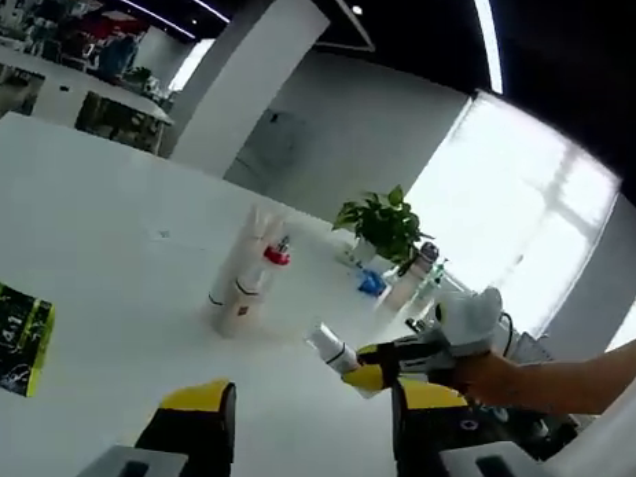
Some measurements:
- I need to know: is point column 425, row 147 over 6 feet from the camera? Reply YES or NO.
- YES
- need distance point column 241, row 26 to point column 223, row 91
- 2.4 feet
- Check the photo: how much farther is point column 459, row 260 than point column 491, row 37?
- 2.9 feet
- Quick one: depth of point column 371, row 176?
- 9.2 feet
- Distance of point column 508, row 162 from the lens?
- 7.0 feet
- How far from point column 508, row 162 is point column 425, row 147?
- 2.7 feet
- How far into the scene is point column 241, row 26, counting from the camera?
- 7.4 feet
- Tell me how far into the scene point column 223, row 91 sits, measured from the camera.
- 7.8 feet
